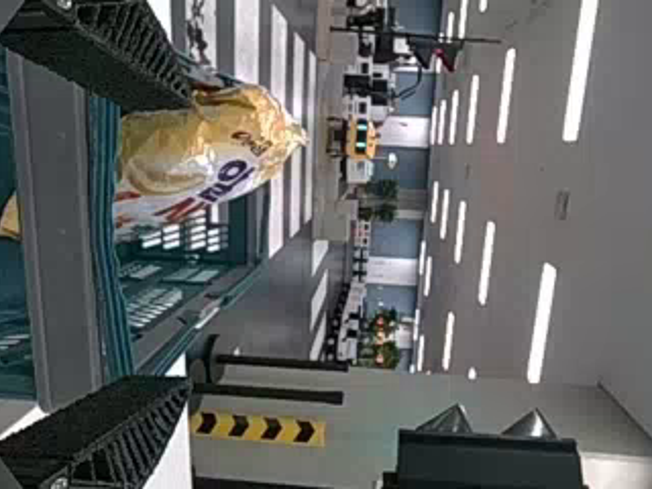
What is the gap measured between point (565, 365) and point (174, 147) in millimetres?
4048

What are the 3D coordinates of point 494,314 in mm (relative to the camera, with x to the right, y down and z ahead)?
(2294, 959, 5861)

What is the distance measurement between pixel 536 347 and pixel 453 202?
5.020 m

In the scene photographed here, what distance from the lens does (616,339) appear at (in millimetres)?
2842

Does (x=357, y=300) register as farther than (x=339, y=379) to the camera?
Yes

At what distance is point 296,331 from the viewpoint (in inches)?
231.35

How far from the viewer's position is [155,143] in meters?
0.332

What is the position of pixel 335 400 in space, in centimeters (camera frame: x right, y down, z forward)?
(5.5, 86.0, 243.8)

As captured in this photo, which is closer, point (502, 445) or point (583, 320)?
point (502, 445)

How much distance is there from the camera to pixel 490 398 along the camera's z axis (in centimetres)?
287.3

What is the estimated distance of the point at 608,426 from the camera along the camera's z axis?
252.2 centimetres

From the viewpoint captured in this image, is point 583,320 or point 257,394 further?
point 583,320

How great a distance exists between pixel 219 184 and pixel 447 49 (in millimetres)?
6349

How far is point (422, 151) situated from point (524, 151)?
488.3cm

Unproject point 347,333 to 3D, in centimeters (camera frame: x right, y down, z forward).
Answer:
(49.0, 195.0, 972.2)

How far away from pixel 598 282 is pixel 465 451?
84.37 inches

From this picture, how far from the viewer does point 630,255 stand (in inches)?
107.92

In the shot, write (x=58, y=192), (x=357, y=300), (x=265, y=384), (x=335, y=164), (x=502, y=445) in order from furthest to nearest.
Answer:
(x=357, y=300), (x=335, y=164), (x=265, y=384), (x=502, y=445), (x=58, y=192)

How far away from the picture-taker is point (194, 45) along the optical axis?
2345mm

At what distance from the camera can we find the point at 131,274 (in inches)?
18.58

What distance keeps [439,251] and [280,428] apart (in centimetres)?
721.6

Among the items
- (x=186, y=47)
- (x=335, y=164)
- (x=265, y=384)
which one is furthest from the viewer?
(x=335, y=164)

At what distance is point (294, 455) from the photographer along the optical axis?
256.5cm
